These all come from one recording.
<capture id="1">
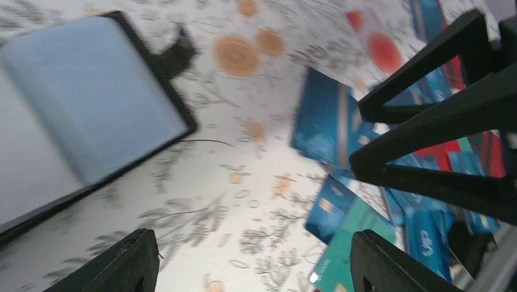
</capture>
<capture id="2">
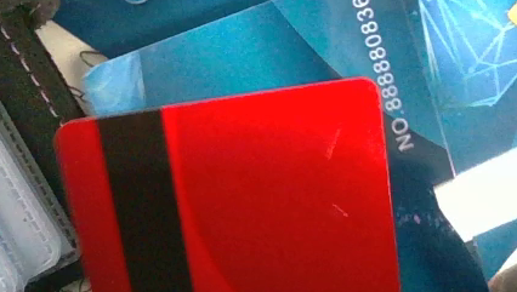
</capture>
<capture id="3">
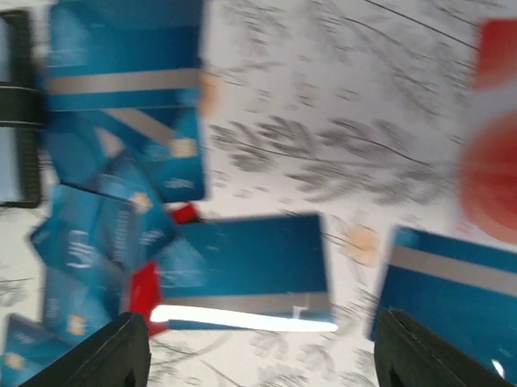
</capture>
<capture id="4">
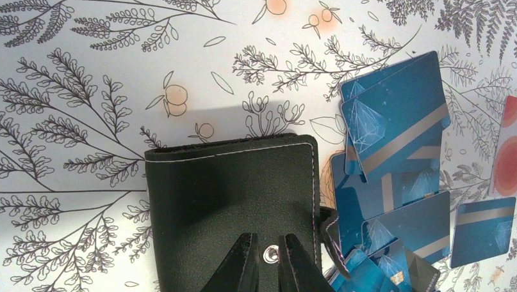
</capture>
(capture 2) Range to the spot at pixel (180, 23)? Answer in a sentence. It's 9.0 centimetres away.
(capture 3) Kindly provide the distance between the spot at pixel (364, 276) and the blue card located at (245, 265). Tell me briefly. Roughly 5.4 centimetres in a straight line.
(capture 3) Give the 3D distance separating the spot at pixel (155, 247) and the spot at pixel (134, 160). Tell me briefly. Roughly 4.4 centimetres in a straight line.
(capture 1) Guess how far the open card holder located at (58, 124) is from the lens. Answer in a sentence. I'd say 17.7 centimetres.
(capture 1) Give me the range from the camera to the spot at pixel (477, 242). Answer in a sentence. The depth is 31.5 centimetres.
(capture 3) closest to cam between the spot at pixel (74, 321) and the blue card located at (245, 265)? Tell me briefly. The blue card located at (245, 265).
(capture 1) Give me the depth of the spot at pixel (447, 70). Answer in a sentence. The spot at pixel (447, 70) sits about 38.7 centimetres away.
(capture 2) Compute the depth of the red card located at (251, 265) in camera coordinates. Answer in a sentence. It's about 9.3 centimetres away.
